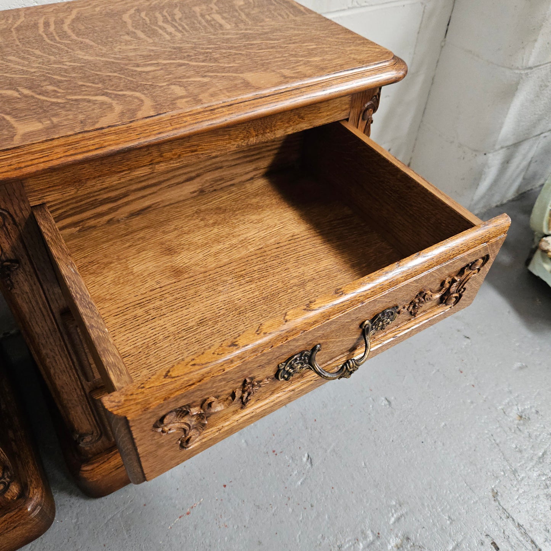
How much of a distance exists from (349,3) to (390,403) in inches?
39.0

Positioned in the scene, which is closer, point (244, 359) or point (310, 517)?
point (244, 359)

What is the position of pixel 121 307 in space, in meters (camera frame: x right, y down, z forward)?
(-0.20, 0.04, 0.60)

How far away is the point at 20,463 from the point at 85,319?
584 mm

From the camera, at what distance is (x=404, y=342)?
1.27 m

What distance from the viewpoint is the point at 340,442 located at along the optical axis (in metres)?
1.04

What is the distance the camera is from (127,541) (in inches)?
34.7

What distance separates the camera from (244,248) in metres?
0.71

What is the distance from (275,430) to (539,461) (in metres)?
0.59

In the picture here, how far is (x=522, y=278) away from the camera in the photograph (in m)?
1.45

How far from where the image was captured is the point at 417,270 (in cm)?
53

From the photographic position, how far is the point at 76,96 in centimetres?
53

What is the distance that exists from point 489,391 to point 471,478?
24 cm

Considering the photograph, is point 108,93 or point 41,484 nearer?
point 108,93

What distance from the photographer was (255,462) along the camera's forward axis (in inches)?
39.6

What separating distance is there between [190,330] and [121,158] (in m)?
0.23

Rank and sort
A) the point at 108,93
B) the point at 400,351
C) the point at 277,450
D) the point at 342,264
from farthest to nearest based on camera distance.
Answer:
the point at 400,351 → the point at 277,450 → the point at 342,264 → the point at 108,93

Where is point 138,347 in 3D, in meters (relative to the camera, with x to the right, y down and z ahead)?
(-0.17, 0.09, 0.56)

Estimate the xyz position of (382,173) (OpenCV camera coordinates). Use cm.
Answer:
(16, -15, 69)

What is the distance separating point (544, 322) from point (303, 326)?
114 centimetres

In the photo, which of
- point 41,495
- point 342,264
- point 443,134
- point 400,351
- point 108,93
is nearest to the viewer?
point 108,93

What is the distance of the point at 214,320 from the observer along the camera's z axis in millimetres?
604

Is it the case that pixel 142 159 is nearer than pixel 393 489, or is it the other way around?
pixel 142 159
